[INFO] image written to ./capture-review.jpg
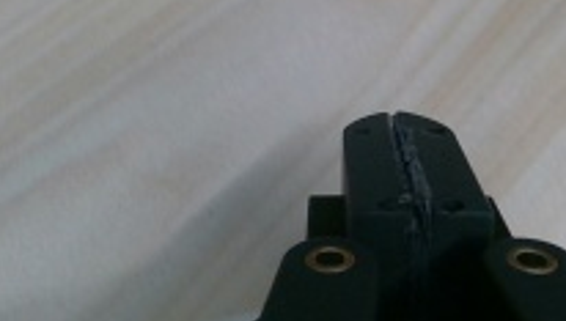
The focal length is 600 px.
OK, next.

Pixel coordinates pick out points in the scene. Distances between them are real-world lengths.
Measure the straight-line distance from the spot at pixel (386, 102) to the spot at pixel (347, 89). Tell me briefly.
Around 0.01 m.
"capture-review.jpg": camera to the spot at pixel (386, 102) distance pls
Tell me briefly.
The depth is 0.14 m.
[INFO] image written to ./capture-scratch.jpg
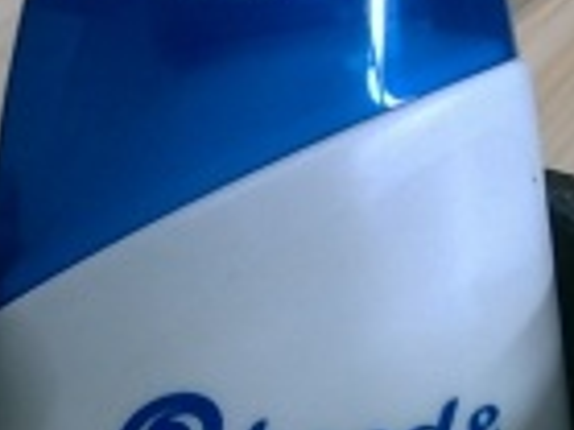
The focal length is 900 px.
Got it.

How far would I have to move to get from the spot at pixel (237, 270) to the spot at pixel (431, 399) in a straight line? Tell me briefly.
Straight line: 0.02 m.
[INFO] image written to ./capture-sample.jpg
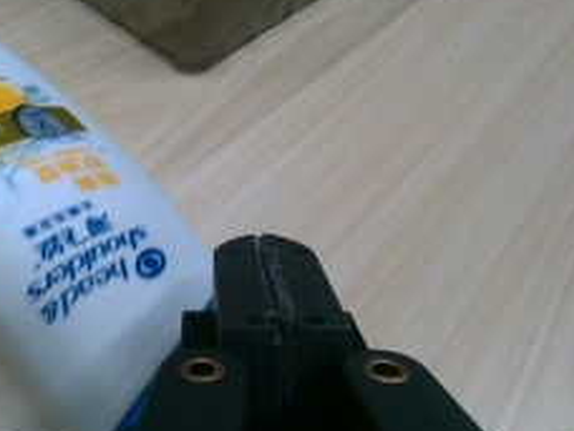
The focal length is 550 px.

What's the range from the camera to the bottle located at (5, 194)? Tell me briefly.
I'd estimate 0.13 m.
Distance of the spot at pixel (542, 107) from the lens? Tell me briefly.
Roughly 0.26 m.
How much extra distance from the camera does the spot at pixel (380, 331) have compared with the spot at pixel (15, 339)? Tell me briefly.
Roughly 0.05 m farther from the camera.
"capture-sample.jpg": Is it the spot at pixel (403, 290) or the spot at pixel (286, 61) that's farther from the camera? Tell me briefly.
That would be the spot at pixel (286, 61).
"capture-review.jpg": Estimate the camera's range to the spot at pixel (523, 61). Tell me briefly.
The camera is 0.14 m from the spot at pixel (523, 61).
